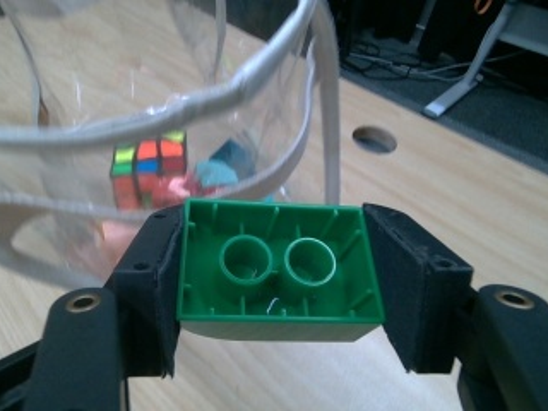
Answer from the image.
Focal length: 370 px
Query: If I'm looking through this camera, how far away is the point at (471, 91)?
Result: approx. 184.5 centimetres
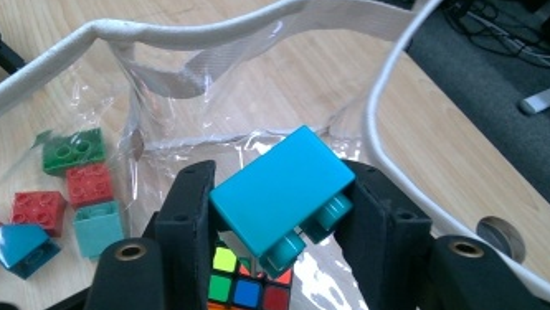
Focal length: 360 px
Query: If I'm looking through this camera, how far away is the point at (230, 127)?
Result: approx. 35.2 centimetres
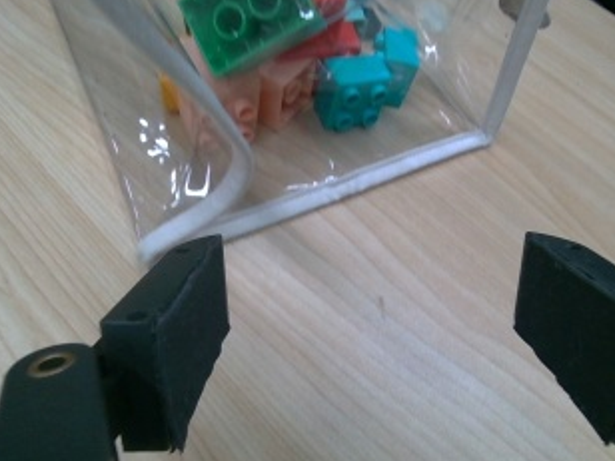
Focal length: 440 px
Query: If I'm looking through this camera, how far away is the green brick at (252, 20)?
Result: approx. 17.6 centimetres
